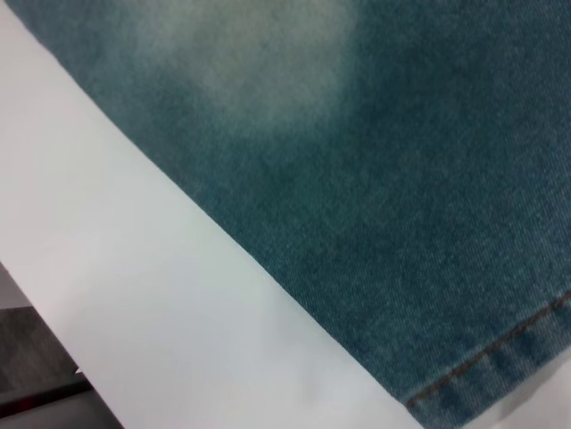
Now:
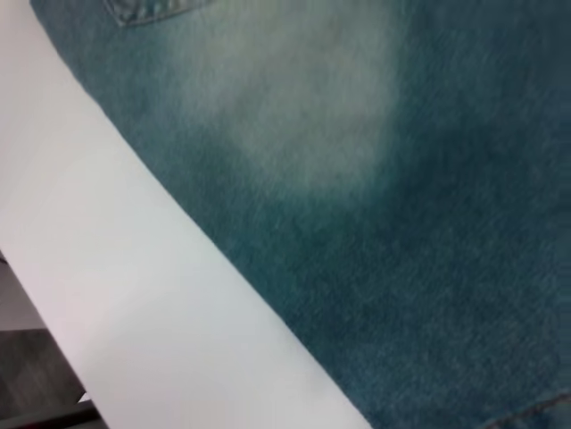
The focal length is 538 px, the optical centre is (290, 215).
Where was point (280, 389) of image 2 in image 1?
[256, 327]
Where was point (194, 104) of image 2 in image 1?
[149, 44]
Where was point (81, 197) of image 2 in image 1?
[41, 152]
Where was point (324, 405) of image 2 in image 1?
[300, 338]
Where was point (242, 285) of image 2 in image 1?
[211, 227]
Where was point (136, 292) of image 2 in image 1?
[105, 244]
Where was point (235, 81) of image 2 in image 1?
[191, 16]
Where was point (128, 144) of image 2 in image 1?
[84, 92]
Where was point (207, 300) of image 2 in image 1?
[177, 246]
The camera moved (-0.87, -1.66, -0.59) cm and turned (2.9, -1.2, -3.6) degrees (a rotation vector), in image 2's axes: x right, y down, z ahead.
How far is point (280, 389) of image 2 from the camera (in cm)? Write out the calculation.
Same point in image 1: (256, 327)
Lens distortion: small
Without the rotation = (256, 327) rotated by (-2.9, 1.2, 3.6) degrees = (259, 354)
Disparity in y = 354 - 389 = -35 px
Pixels from centre = 354 - 215 = 139 px
Depth = (focal length * move down - pixels from centre * move ahead) / disparity = (538 * (-1.66) - 139 * (-0.59)) / (-35) = (-893.08 - (-82.01)) / (-35) = -811.07 / (-35) = 23.2 cm
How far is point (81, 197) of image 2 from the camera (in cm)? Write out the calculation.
Same point in image 1: (41, 152)
Lens distortion: small
Without the rotation = (41, 152) rotated by (-2.9, 1.2, 3.6) degrees = (59, 165)
Disparity in y = 165 - 197 = -32 px
Pixels from centre = 165 - 215 = -50 px
Depth = (focal length * move down - pixels from centre * move ahead) / disparity = (538 * (-1.66) - (-50) * (-0.59)) / (-32) = (-893.08 - 29.5) / (-32) = -922.58 / (-32) = 28.8 cm
